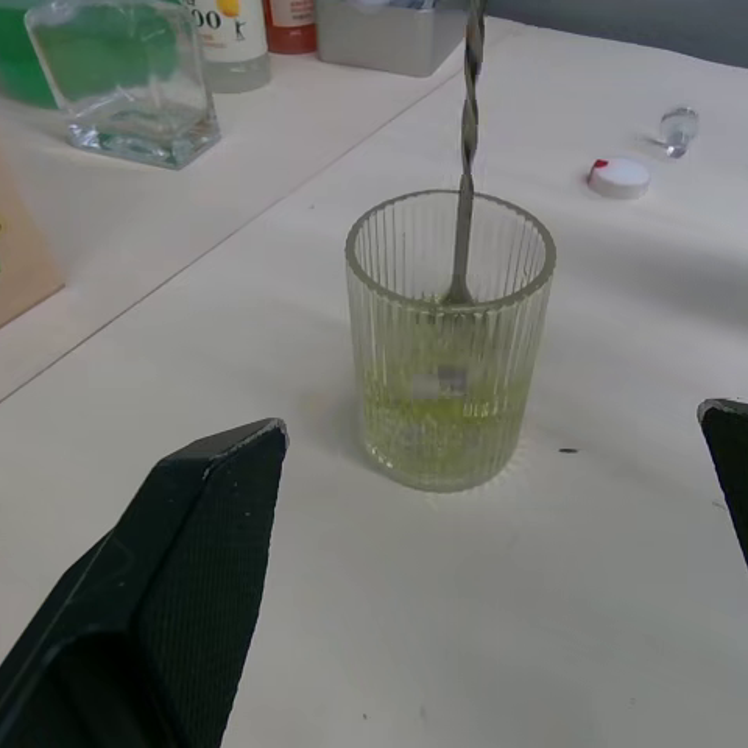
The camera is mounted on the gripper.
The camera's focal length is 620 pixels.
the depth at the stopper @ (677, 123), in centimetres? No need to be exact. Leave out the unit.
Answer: 44
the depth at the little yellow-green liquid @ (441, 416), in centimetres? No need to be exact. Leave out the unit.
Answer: 23
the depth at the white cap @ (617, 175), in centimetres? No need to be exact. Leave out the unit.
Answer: 40
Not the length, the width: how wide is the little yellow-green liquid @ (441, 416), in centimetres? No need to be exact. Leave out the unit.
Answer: 6
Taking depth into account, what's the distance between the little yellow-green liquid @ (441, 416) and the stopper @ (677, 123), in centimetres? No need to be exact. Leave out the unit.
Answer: 34
